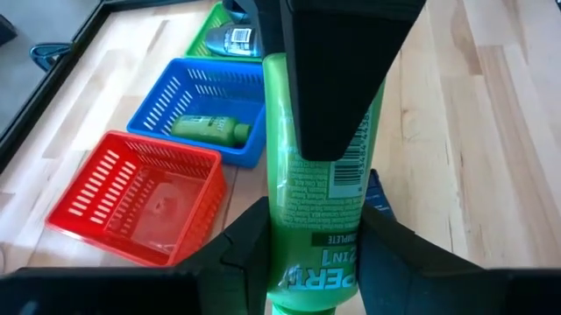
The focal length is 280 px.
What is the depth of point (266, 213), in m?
0.090
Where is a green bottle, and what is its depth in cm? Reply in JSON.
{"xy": [316, 192], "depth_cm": 8.4}
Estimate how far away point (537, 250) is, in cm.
22.5
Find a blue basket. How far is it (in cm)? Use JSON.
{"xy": [205, 87], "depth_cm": 38.0}
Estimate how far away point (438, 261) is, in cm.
6.0
